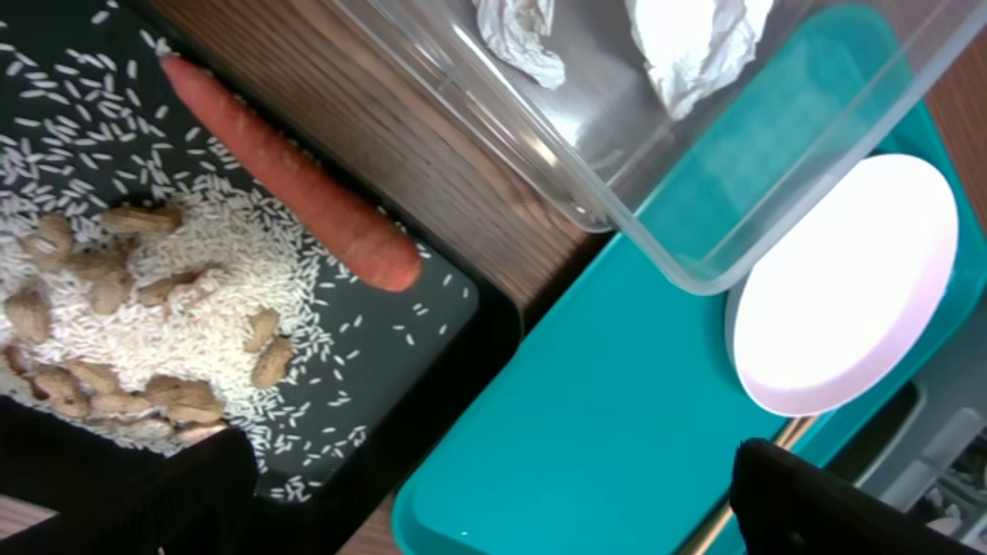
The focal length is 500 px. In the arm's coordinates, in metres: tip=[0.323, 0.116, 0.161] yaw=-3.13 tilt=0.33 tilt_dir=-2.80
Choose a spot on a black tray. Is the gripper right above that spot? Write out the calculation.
Black tray: pixel (64, 463)
Going straight down, the gripper lands at: (395, 252)
Offset right in the picture ≈ -0.153 m
Offset up in the picture ≈ -0.094 m
Picture right, in the arm's axes = (cos(yaw), sin(yaw)) = (cos(-3.13), sin(-3.13)) = (-1.000, -0.012)
Picture up, in the arm's axes = (-sin(yaw), cos(yaw)) = (0.012, -1.000)
Move = offset right × picture right + offset up × picture up = -0.153 × (-1.000, -0.012) + (-0.094) × (0.012, -1.000) = (0.152, 0.096) m
Target = tip + move = (0.323, 0.116) + (0.152, 0.096) = (0.475, 0.212) m
Distance to move = √(0.152² + 0.096²) = 0.180 m
Lined up (within 0.02 m)? 0.180 ≥ 0.02, so no
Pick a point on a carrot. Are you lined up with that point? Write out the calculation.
Carrot: pixel (358, 233)
Going straight down, the gripper lands at: (395, 252)
Offset right in the picture ≈ -0.015 m
Offset up in the picture ≈ 0.008 m
Picture right, in the arm's axes = (cos(yaw), sin(yaw)) = (cos(-3.13), sin(-3.13)) = (-1.000, -0.012)
Picture up, in the arm's axes = (-sin(yaw), cos(yaw)) = (0.012, -1.000)
Move = offset right × picture right + offset up × picture up = -0.015 × (-1.000, -0.012) + 0.008 × (0.012, -1.000) = (0.015, -0.008) m
Target = tip + move = (0.323, 0.116) + (0.015, -0.008) = (0.338, 0.108) m
Distance to move = √(0.015² + (-0.008)²) = 0.017 m
Lined up (within 0.02 m)? 0.017 < 0.02, so yes
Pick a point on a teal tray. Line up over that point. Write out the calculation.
Teal tray: pixel (577, 467)
Going straight down, the gripper lands at: (395, 252)
Offset right in the picture ≈ 0.115 m
Offset up in the picture ≈ -0.171 m
Picture right, in the arm's axes = (cos(yaw), sin(yaw)) = (cos(-3.13), sin(-3.13)) = (-1.000, -0.012)
Picture up, in the arm's axes = (-sin(yaw), cos(yaw)) = (0.012, -1.000)
Move = offset right × picture right + offset up × picture up = 0.115 × (-1.000, -0.012) + (-0.171) × (0.012, -1.000) = (-0.117, 0.170) m
Target = tip + move = (0.323, 0.116) + (-0.117, 0.170) = (0.206, 0.286) m
Distance to move = √((-0.117)² + 0.170²) = 0.206 m
Lined up already (within 0.02 m)? 0.206 ≥ 0.02, so no
